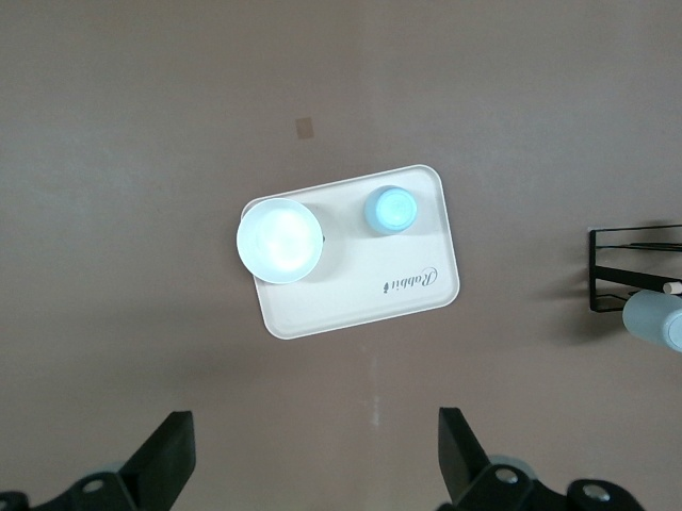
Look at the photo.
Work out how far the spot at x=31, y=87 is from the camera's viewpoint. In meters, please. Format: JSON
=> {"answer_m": 0.600}
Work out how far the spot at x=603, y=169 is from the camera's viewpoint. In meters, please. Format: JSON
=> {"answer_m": 0.629}
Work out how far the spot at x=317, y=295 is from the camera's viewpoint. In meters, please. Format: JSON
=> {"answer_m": 0.638}
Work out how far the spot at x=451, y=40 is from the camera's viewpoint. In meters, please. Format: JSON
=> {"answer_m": 0.605}
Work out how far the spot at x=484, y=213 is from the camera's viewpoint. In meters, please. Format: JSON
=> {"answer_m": 0.632}
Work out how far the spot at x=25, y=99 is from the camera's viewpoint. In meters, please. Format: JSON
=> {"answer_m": 0.602}
